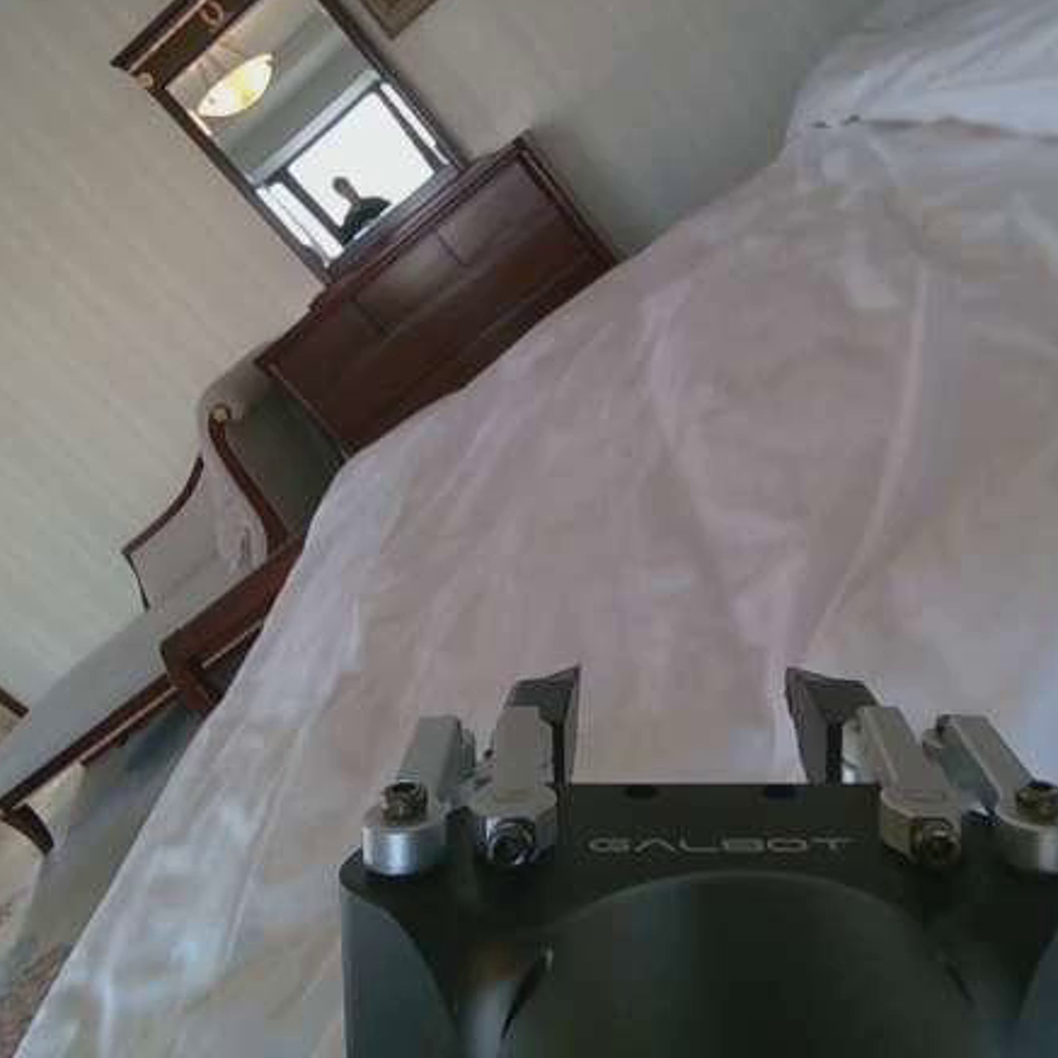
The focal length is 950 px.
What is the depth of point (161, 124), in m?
3.234
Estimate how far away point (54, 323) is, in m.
3.472
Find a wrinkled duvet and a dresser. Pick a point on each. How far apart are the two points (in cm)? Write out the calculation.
Wrinkled duvet: at (1015, 410), depth ~ 52.4 cm
Dresser: at (497, 248), depth ~ 302.0 cm
Difference across the image ~ 97.2 cm
Depth difference = 302.0 - 52.4 = 249.6 cm
Distance = sqrt(difference across the image**2 + depth difference**2) = sqrt(97.2**2 + 249.6**2) = 267.9 cm
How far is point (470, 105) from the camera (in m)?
3.276
